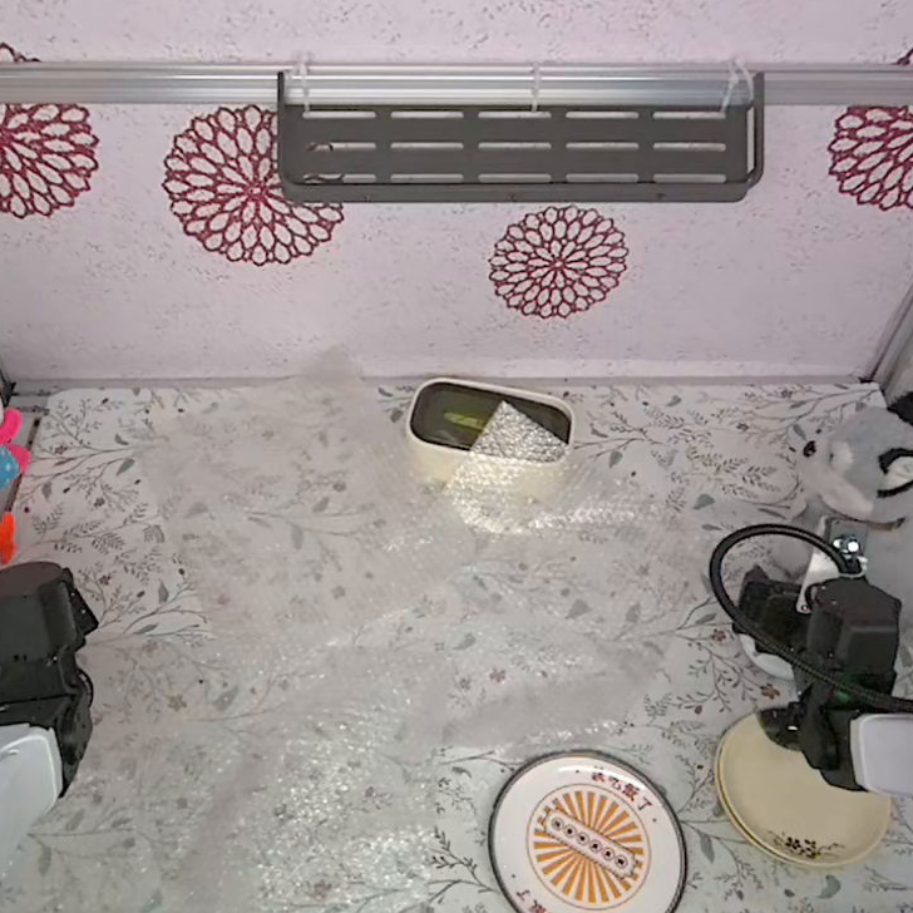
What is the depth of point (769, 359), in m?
1.266
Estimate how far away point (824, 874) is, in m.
0.845
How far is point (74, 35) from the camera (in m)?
0.925
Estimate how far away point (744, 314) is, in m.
1.207
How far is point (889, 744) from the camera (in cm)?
65.5
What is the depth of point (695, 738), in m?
0.931
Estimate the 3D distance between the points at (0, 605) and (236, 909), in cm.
35.2
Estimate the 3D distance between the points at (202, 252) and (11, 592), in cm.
57.1
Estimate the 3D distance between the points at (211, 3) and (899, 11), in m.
0.671
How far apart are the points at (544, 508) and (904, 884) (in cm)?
50.4
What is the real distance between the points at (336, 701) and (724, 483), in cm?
54.9
